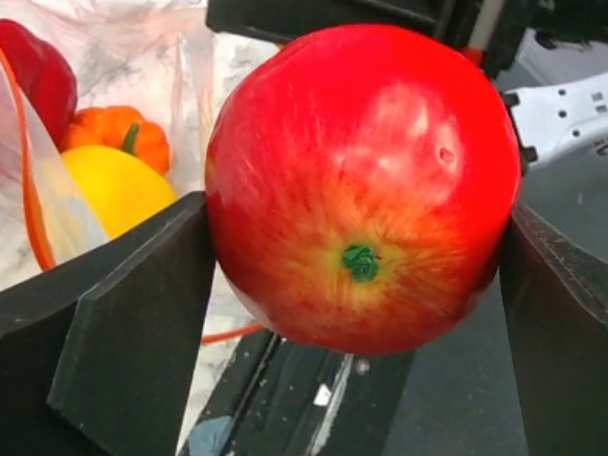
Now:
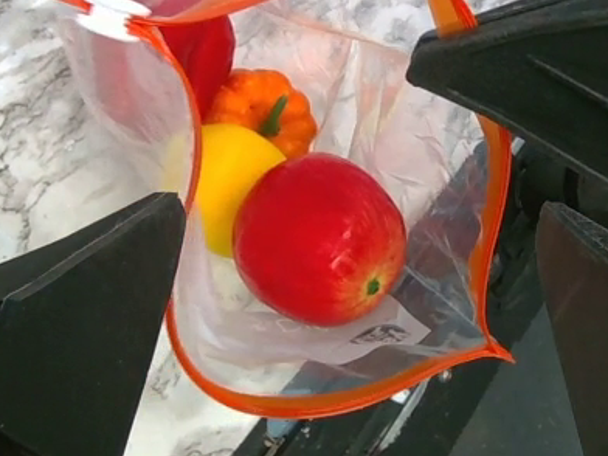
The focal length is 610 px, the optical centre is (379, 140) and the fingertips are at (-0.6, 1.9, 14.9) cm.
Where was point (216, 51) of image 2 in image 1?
[57, 87]
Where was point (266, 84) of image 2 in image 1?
[116, 117]
